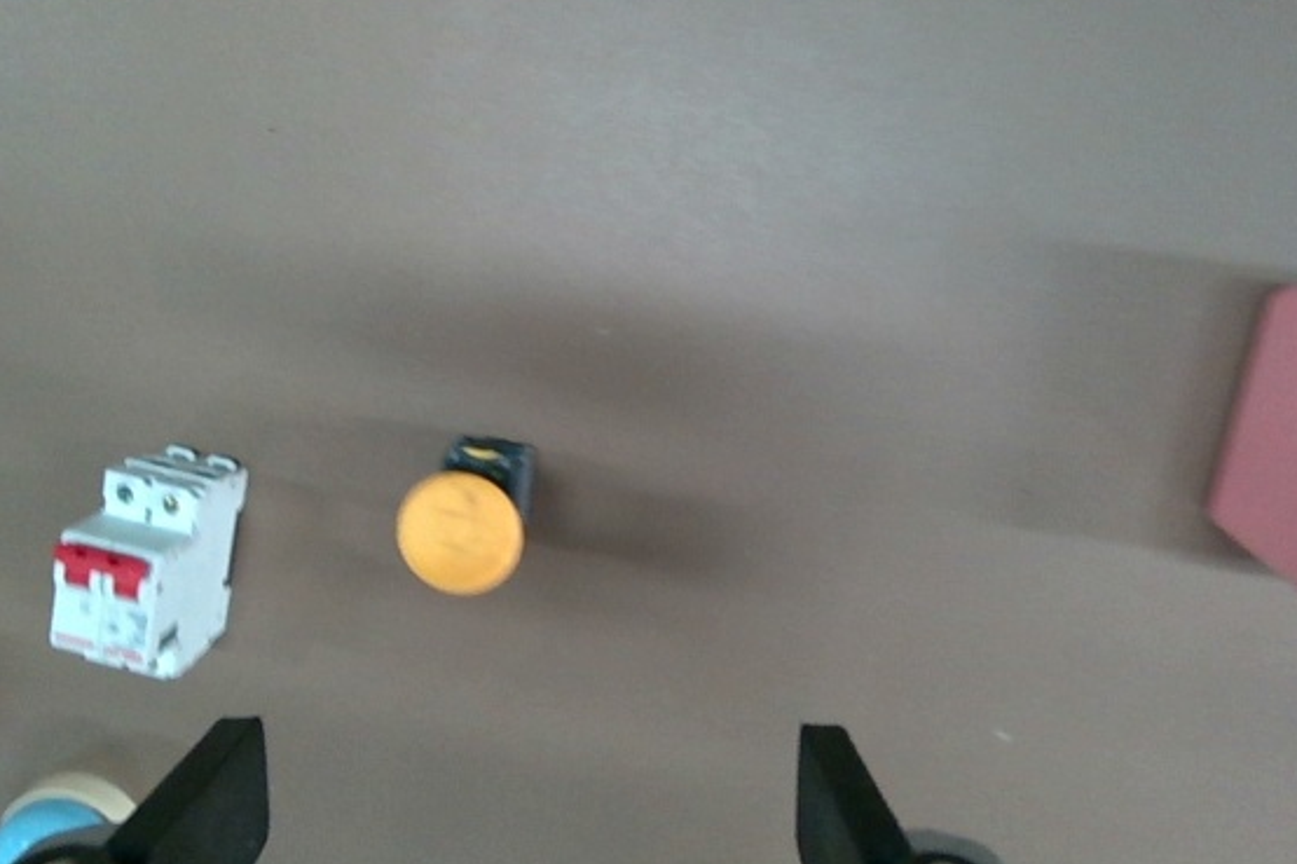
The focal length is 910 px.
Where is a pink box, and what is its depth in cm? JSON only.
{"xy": [1293, 450], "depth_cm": 30.6}
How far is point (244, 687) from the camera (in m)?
0.390
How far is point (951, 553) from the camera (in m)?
0.363
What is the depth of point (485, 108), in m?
0.338
